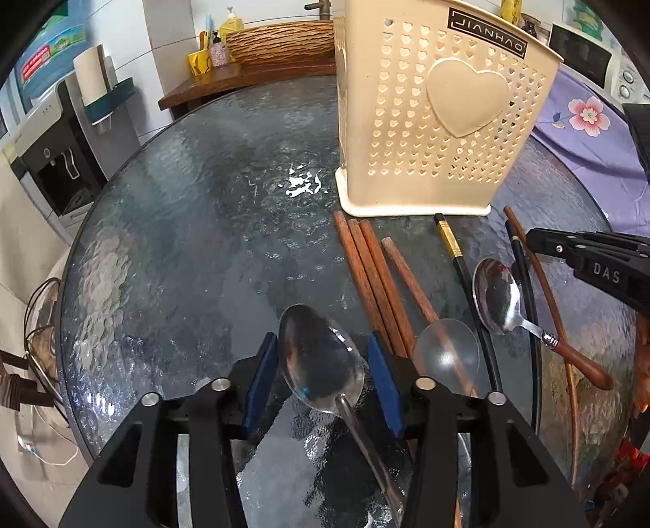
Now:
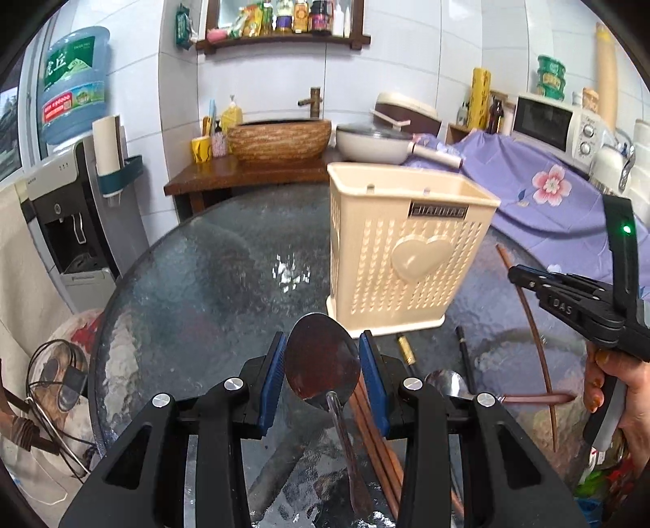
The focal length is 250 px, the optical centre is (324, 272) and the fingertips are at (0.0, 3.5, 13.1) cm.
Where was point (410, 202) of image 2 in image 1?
[449, 7]
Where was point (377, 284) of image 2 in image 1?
[407, 127]
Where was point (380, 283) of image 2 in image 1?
[411, 127]
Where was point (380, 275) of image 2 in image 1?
[412, 112]
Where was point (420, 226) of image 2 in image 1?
[465, 48]
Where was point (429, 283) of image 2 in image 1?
[478, 144]
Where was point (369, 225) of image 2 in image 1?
[391, 28]
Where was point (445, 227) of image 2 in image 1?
[500, 60]
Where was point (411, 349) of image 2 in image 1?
[455, 238]
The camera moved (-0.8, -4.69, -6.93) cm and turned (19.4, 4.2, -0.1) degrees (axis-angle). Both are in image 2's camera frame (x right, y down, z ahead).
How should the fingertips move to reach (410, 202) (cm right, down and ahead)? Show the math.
Same point in image 1: (449, 7)
Lens distortion: too large to triangulate
Depth: about 16.1 cm
Right of the camera: about 5.9 cm
Down from the camera: about -4.9 cm
From the fingertips = (right, down, depth) - fingertips = (5.9, -4.9, 16.1) - (0.0, 3.5, 13.1) = (5.9, -8.4, 3.0) cm
Would closing now pinch that exact spot? no
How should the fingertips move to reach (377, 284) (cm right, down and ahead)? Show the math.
Same point in image 1: (407, 127)
Lens distortion: too large to triangulate
Depth: about 20.9 cm
Right of the camera = (x - centre x) * depth / focal length = (377 - 324) * 20.9 / 250 = 4.4 cm
Down from the camera = (y - centre y) * depth / focal length = (284 - 272) * 20.9 / 250 = 1.0 cm
From the fingertips = (right, down, depth) - fingertips = (4.4, 1.0, 20.9) - (0.0, 3.5, 13.1) = (4.4, -2.5, 7.8) cm
Would closing now pinch that exact spot? no
